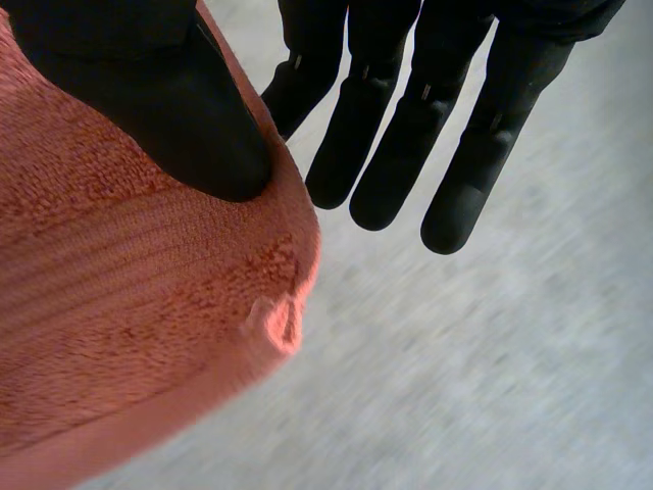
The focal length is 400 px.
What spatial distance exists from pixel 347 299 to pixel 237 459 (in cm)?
24.6

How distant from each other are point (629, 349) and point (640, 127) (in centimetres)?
48.8

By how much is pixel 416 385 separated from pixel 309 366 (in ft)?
0.562

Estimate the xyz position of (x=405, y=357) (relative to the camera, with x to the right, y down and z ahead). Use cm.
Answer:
(12.2, 17.1, 59.1)

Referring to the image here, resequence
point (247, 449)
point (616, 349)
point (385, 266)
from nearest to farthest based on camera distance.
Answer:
1. point (247, 449)
2. point (385, 266)
3. point (616, 349)

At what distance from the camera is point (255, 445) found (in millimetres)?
498

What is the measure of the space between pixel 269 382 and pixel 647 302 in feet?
2.540

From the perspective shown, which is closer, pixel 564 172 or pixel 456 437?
pixel 456 437

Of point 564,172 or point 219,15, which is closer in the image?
point 219,15

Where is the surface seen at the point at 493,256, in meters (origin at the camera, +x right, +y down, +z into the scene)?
(0.288, 0.025, 0.678)

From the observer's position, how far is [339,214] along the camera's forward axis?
58.4 centimetres

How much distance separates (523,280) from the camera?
0.694m

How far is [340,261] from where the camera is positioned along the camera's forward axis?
1.886ft

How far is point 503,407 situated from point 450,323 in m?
0.167

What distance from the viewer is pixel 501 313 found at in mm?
666

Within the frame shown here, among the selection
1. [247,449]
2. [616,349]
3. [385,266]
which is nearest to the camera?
[247,449]

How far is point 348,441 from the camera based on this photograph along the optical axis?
542 millimetres

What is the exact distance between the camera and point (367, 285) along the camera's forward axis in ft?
1.921

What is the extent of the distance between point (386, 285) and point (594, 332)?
0.446m

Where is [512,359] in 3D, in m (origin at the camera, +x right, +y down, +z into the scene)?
(0.314, 0.195, 0.661)

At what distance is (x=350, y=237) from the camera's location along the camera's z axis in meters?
0.586

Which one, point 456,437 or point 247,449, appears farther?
point 456,437

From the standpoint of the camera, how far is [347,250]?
58.1cm
